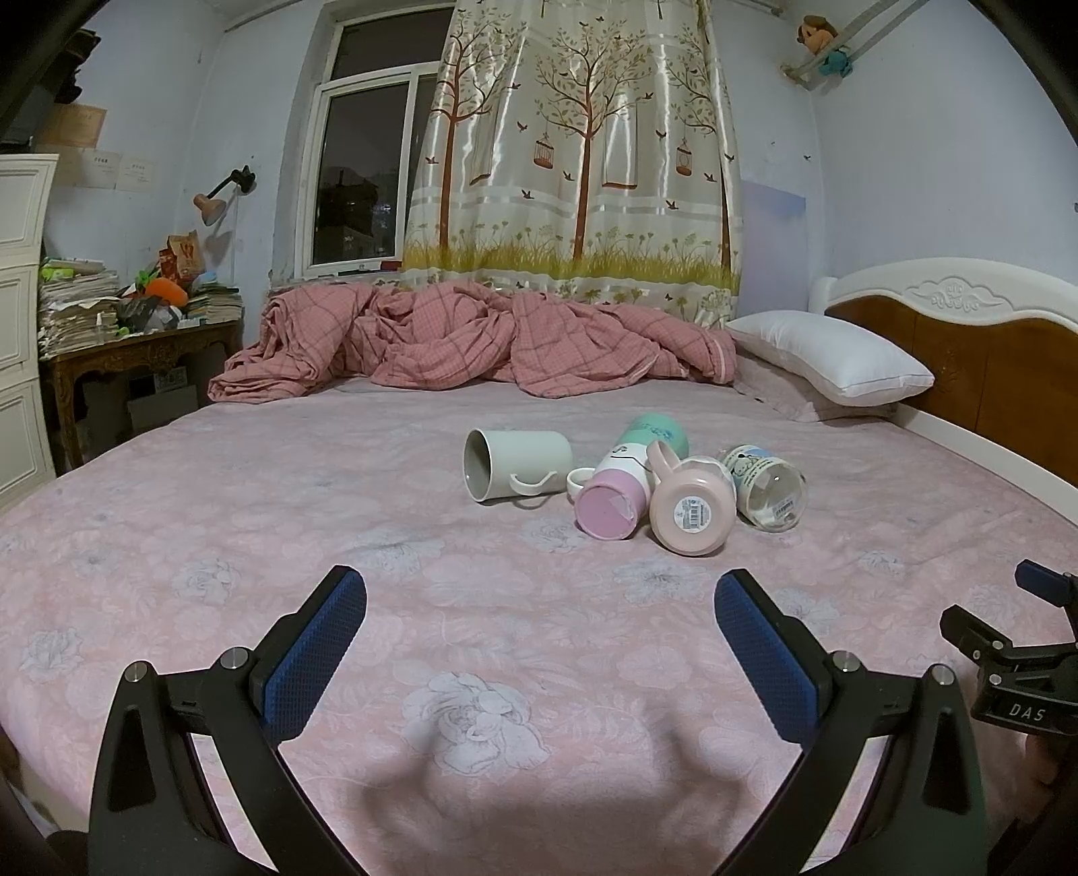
If the white mug at pixel (x=523, y=464) and the light pink mug at pixel (x=694, y=506) swapped places, would the white mug at pixel (x=523, y=464) end up farther right in the picture?
A) yes
B) no
Answer:
A
To make the centring error on the white pillow at pixel (x=829, y=361) worse, should the camera be rotated right or left?
A) left
B) right
Answer:
A
